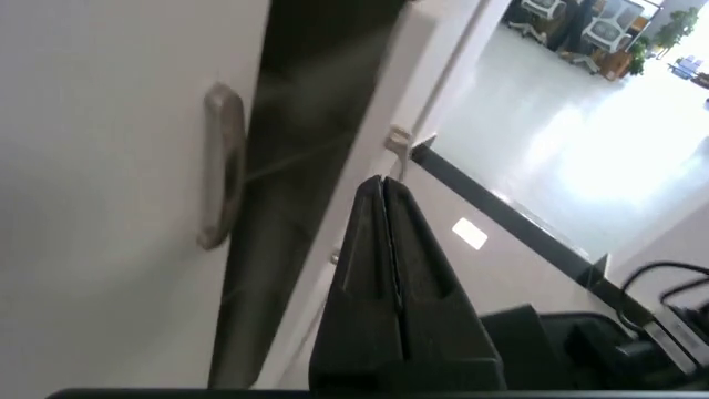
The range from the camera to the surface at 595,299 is 1186 mm.
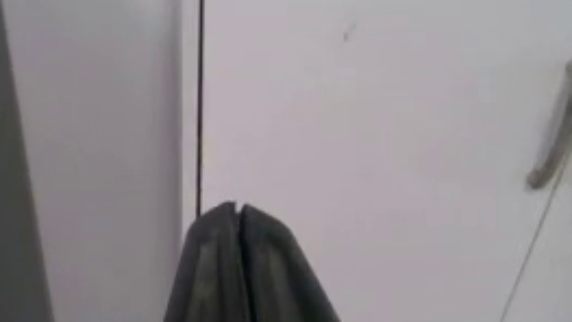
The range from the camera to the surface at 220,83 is 412 mm.
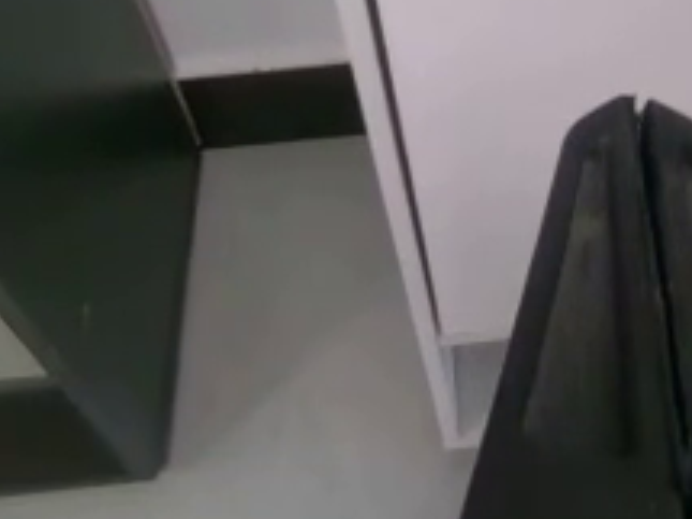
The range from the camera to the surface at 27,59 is 513 mm.
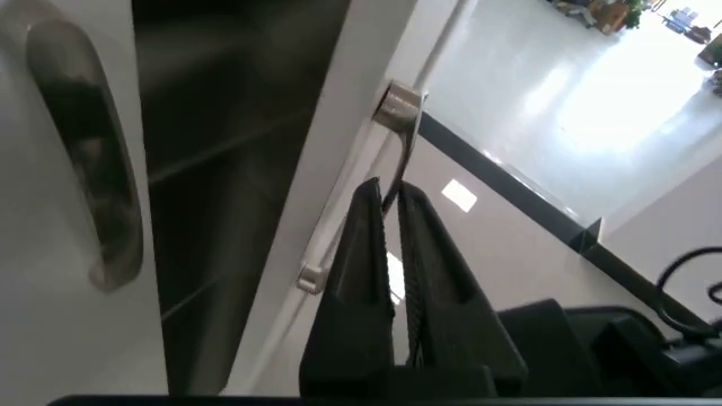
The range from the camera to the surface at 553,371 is 229 mm.
